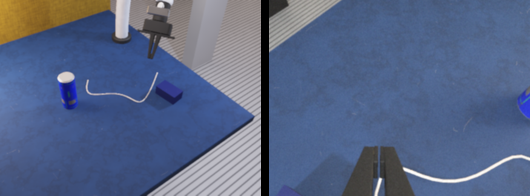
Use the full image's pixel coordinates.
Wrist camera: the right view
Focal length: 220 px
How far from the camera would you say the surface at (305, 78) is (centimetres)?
Roughly 35.8 cm.
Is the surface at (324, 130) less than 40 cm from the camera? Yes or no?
Yes.
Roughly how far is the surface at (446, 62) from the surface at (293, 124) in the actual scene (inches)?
About 10.8 in, straight-line.
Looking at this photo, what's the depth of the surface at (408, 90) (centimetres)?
The surface at (408, 90) sits about 36.9 cm away.
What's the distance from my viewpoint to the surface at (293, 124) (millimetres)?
Close to 320 mm.
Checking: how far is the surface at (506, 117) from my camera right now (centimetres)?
36.5 cm from the camera.
